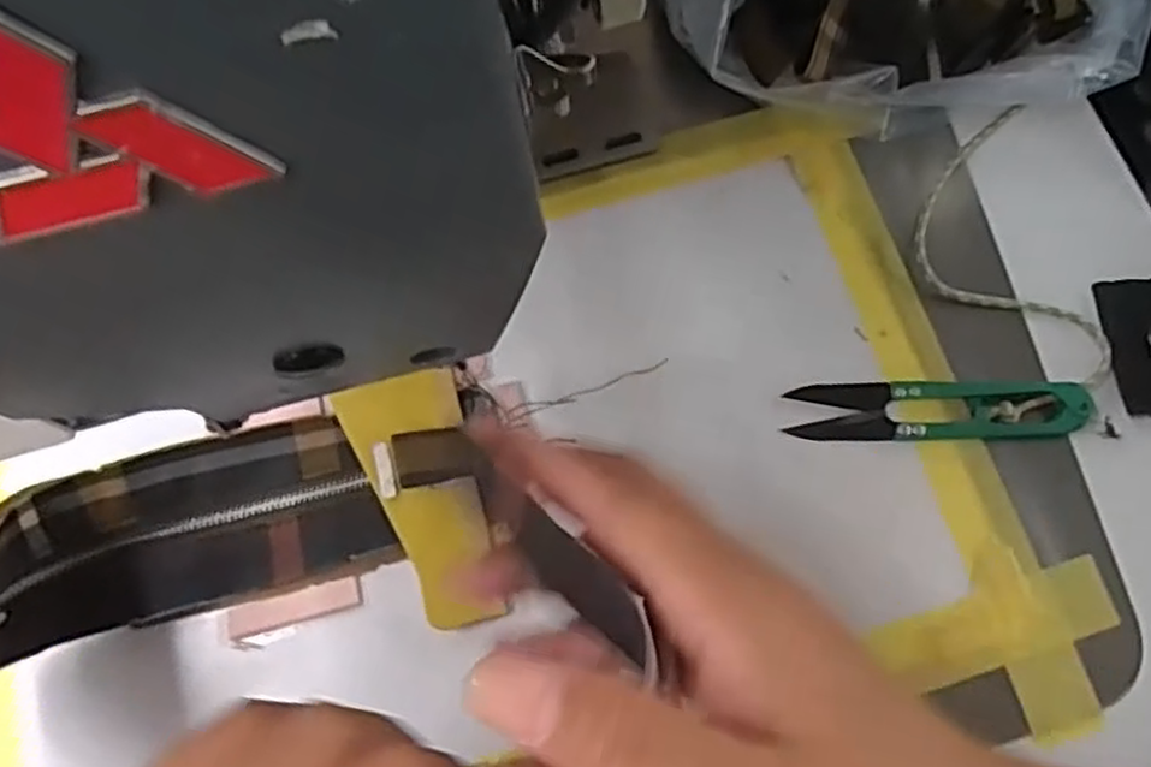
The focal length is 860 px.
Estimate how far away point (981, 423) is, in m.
0.304
